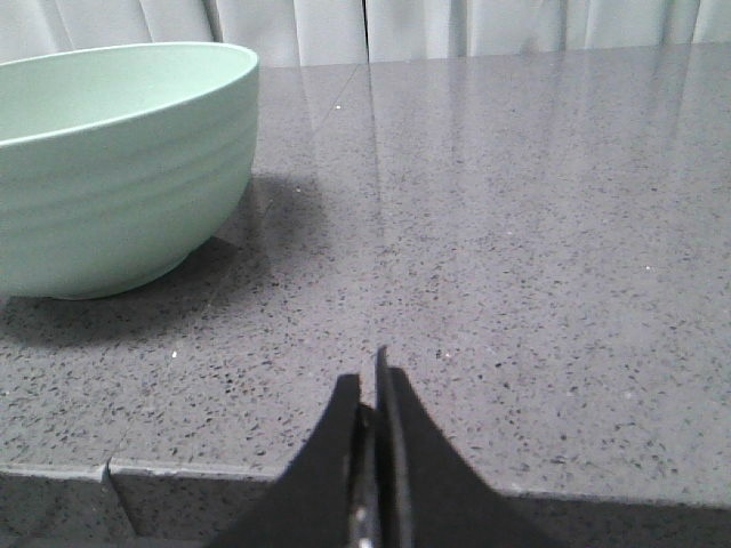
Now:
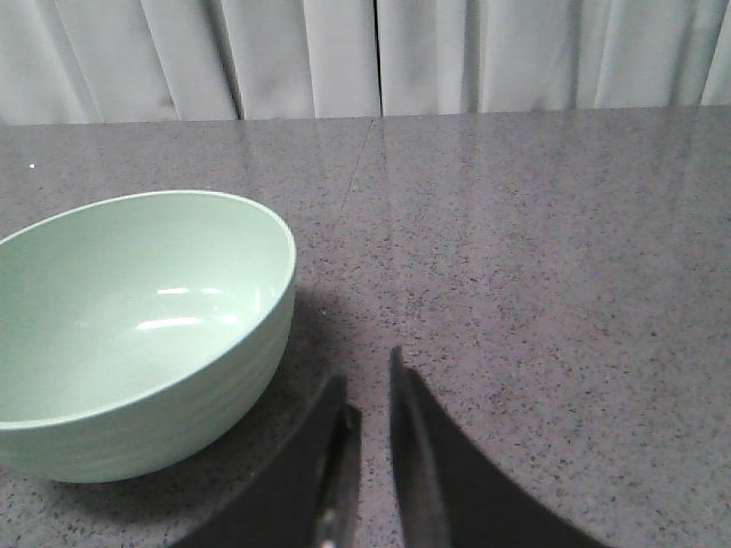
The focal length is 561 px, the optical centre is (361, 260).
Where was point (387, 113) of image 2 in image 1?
[374, 59]
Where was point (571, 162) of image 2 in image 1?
[563, 84]
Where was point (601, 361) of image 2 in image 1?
[599, 213]
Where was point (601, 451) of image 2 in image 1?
[601, 276]
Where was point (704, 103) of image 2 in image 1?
[695, 41]
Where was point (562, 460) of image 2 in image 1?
[558, 284]
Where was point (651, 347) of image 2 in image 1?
[653, 201]
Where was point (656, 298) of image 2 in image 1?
[656, 168]
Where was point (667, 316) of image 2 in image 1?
[669, 180]
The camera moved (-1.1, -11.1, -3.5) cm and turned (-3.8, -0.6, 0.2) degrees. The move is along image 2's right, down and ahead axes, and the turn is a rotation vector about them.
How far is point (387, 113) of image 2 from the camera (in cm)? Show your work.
Same point in image 1: (374, 59)
Lens distortion: small
Without the rotation = (374, 59) rotated by (3.8, 0.6, -0.2) degrees = (380, 16)
Parallax in y = 16 − 113 = -97 px
Pixels from centre = 16 − 260 = -244 px
Depth = (focal length × move down − pixels from centre × move ahead) / parallax = (561 × (-11.1) − (-244) × (-3.5)) / (-97) = (-6227.1 − 854) / (-97) = -7081.1 / (-97) = 73.0 cm
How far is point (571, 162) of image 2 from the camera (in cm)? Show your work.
Same point in image 1: (563, 84)
Lens distortion: small
Without the rotation = (563, 84) rotated by (3.8, 0.6, -0.2) degrees = (574, 41)
Parallax in y = 41 − 162 = -121 px
Pixels from centre = 41 − 260 = -219 px
Depth = (focal length × move down − pixels from centre × move ahead) / parallax = (561 × (-11.1) − (-219) × (-3.5)) / (-121) = (-6227.1 − 766.5) / (-121) = -6993.6 / (-121) = 57.8 cm
